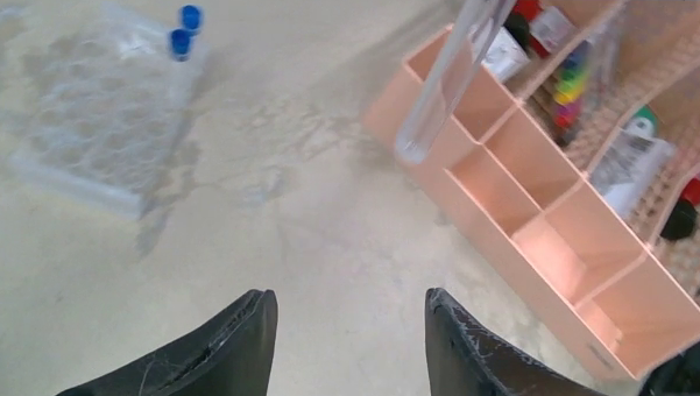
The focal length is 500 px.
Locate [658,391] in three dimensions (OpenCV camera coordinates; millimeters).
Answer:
(297, 186, 456)

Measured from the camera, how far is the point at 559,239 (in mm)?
443

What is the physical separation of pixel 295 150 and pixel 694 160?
378 mm

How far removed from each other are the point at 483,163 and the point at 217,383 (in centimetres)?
34.2

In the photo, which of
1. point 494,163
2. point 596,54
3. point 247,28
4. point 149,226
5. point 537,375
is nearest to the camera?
point 537,375

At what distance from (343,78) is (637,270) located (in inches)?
11.89

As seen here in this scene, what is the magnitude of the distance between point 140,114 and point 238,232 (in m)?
0.11

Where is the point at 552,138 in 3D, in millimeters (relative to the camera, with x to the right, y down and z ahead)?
(201, -59, 488)

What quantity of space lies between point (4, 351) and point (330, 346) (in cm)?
20.0

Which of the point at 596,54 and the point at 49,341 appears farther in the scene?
the point at 596,54

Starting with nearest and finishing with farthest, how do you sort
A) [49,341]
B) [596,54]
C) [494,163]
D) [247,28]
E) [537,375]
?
[537,375] < [49,341] < [494,163] < [247,28] < [596,54]

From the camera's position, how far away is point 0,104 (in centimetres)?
34.2

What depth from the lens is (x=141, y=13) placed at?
403 millimetres

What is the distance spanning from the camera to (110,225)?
0.34 meters

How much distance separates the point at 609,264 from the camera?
0.41 meters

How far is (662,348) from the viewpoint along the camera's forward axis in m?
0.41

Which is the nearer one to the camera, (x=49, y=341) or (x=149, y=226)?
(x=49, y=341)

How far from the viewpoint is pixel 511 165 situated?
16.80 inches

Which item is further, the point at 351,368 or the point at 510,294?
the point at 510,294

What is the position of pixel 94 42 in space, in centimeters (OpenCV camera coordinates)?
(-18.8, -11.4, 38.1)

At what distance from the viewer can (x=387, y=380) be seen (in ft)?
1.22

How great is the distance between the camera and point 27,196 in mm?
328

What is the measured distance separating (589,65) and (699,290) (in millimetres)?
233
